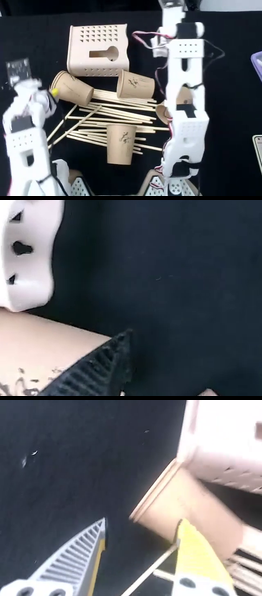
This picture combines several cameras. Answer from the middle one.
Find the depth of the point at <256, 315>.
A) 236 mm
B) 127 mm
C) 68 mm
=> A
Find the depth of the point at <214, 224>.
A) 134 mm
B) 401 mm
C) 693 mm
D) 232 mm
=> D
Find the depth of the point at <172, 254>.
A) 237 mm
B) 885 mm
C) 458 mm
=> A
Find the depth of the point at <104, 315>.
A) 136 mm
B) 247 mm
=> B
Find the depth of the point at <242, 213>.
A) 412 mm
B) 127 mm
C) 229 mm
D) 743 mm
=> C
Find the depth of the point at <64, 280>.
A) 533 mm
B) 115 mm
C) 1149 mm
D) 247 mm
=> D
